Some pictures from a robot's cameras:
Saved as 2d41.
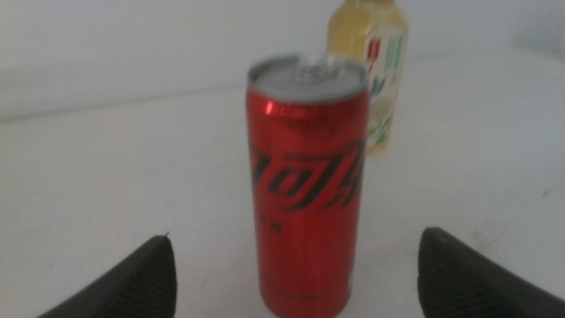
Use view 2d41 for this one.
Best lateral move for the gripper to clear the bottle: left.
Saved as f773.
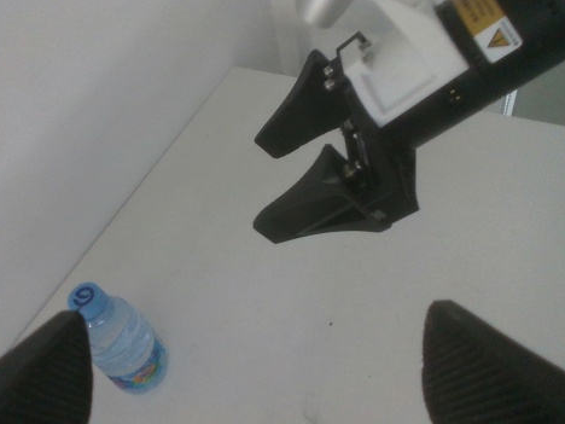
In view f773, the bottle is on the left.
